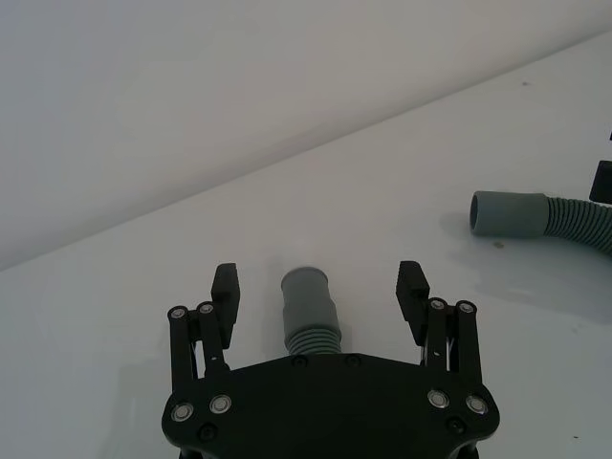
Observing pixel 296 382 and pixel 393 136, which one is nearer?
pixel 296 382

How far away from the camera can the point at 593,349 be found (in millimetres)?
194

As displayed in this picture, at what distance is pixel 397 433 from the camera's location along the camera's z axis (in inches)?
3.56

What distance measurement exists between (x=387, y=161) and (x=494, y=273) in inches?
5.27

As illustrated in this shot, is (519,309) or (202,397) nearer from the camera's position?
(202,397)

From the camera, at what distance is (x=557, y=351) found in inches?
7.57

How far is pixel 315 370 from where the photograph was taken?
0.109 meters

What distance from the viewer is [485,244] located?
0.833ft

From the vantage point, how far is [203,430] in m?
0.094

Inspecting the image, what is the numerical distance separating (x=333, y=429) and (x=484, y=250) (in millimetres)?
196

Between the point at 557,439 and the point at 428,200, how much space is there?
0.168 metres

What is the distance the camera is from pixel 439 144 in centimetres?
35.1

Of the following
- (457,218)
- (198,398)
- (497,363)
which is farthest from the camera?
(457,218)

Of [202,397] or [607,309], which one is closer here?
[202,397]

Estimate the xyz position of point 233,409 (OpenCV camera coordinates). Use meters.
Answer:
(-0.018, 0.046, 0.097)

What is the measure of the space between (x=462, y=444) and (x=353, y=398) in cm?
2.8

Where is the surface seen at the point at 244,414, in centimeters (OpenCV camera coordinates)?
(-1.6, 4.7, 9.6)

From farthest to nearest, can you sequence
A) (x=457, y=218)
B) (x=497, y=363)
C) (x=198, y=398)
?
(x=457, y=218), (x=497, y=363), (x=198, y=398)

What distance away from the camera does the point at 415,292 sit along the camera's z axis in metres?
0.151

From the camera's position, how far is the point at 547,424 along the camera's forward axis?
162 millimetres

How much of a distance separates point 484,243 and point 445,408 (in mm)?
182

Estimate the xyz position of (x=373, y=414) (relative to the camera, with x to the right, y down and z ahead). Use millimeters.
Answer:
(17, 47, 96)

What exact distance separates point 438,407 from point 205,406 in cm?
6.1
